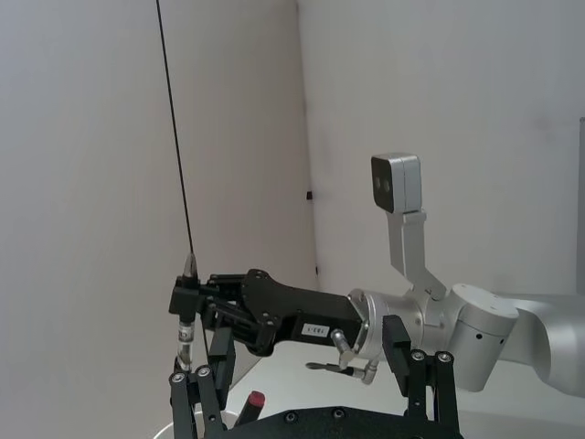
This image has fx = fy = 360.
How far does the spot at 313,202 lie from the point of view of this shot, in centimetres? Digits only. 82.1
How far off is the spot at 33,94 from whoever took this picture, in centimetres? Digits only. 30.3
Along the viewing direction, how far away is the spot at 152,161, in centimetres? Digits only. 42.0
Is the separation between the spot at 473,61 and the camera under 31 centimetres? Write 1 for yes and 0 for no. 0
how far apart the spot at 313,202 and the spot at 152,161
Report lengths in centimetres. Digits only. 45.4
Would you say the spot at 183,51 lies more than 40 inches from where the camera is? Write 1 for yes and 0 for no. 0
